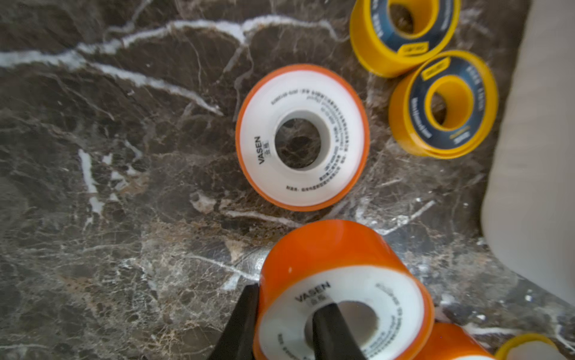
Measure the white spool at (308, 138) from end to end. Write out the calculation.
Actual size ≈ 7.2 cm
Edges: (236, 138), (368, 138)
Size in pixels = 368 - 236 = 132 px
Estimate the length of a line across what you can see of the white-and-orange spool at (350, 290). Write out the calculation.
Actual size ≈ 6.3 cm
Edges: (260, 290), (426, 290)
Size in pixels = 426 - 260 = 166 px
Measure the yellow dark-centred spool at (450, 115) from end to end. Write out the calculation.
Actual size ≈ 5.6 cm
Edges: (417, 69), (474, 148)
Size in pixels = √((474 - 417)² + (148 - 69)²) = 97 px
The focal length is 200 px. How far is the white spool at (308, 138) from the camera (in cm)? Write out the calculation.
Depth = focal length · actual size / size in pixels = 200 · 7.2 / 132 = 10.9 cm
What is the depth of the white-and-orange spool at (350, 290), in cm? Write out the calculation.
Depth = focal length · actual size / size in pixels = 200 · 6.3 / 166 = 7.6 cm
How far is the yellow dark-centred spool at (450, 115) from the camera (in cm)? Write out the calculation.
Depth = focal length · actual size / size in pixels = 200 · 5.6 / 97 = 11.5 cm
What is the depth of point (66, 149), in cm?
12.6
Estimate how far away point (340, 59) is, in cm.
12.8
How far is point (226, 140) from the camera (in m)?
0.130
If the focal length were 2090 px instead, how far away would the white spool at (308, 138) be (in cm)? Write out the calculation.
Depth = focal length · actual size / size in pixels = 2090 · 7.2 / 132 = 114.0 cm
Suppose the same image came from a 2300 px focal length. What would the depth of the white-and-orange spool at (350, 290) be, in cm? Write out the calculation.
Depth = focal length · actual size / size in pixels = 2300 · 6.3 / 166 = 87.3 cm
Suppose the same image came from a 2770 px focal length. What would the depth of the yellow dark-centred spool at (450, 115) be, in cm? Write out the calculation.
Depth = focal length · actual size / size in pixels = 2770 · 5.6 / 97 = 159.9 cm
